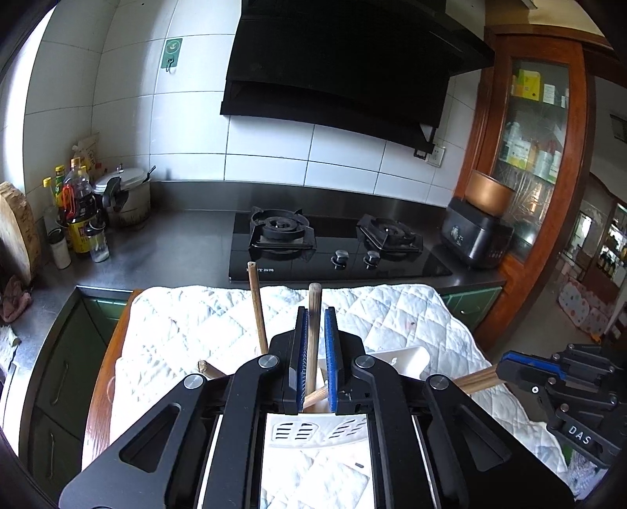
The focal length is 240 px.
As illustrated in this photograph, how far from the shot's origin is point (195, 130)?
73.4 centimetres

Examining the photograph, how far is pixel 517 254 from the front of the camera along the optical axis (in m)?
0.823

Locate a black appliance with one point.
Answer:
[476,242]

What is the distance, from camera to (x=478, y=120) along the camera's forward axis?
3.012 ft

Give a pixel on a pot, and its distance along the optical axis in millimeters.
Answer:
(125, 195), 570 millimeters

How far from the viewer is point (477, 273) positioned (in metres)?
0.824

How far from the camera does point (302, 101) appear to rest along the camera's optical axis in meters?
0.730

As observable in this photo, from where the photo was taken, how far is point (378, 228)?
859mm

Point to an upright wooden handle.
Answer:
(313,337)

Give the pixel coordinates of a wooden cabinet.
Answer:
(536, 157)

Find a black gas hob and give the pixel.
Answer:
(332, 246)

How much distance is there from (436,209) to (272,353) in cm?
128.8

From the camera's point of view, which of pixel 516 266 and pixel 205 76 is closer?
pixel 205 76

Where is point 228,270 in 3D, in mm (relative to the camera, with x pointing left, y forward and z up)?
(223, 582, -43)

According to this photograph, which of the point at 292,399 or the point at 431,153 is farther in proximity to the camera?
the point at 431,153

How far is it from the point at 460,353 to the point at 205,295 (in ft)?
1.811

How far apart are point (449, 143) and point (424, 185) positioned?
0.270m

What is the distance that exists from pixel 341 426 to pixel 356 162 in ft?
3.141

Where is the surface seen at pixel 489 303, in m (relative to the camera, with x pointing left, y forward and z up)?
(-0.772, 0.860, -0.225)

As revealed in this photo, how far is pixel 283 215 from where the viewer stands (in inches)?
32.51

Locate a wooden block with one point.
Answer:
[16,230]

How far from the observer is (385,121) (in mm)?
826

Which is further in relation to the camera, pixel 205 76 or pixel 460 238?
pixel 460 238
